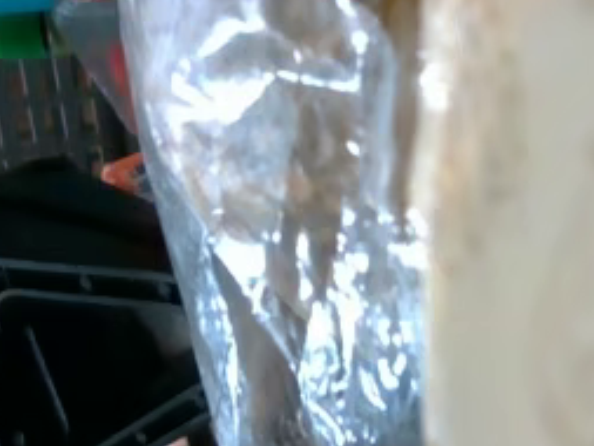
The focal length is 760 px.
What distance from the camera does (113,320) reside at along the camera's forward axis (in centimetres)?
16.3

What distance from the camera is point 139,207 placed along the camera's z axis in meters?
0.172

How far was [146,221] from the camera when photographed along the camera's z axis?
0.548ft

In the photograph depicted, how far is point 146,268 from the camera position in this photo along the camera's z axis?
0.151m

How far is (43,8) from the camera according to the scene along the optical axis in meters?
0.248

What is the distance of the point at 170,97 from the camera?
0.269 feet

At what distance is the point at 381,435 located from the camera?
7.2 centimetres
